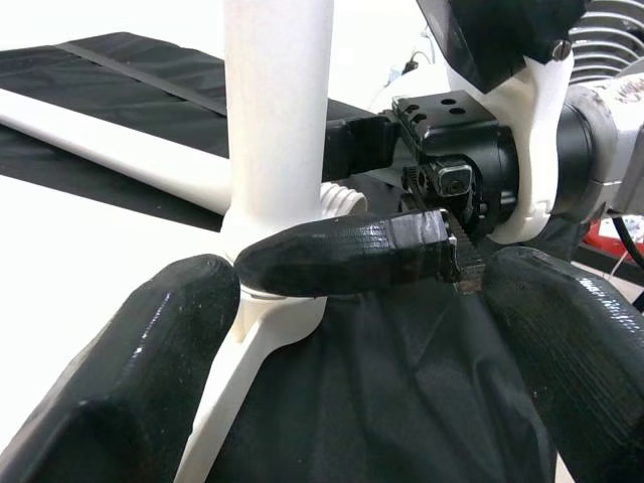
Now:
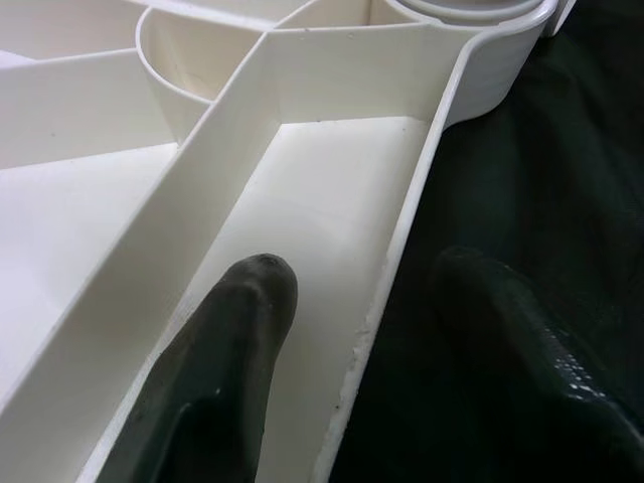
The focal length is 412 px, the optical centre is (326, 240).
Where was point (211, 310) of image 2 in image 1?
on the gripper
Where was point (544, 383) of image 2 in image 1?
on the gripper
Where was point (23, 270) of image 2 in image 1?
out of view
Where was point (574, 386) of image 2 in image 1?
on the gripper
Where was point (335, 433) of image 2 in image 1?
out of view
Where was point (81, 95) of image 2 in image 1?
out of view
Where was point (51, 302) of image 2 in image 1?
out of view
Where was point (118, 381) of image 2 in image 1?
out of view
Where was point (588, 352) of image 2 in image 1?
on the gripper
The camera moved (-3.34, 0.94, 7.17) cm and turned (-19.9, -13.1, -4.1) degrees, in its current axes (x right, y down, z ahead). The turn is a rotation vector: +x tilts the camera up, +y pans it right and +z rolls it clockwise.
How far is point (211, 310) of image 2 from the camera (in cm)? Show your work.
Same point in image 1: it moves with the camera, so can't triangulate
Estimated depth ≈ 6.9 cm
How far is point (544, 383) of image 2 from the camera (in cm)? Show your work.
Same point in image 1: it moves with the camera, so can't triangulate
Estimated depth ≈ 5.8 cm
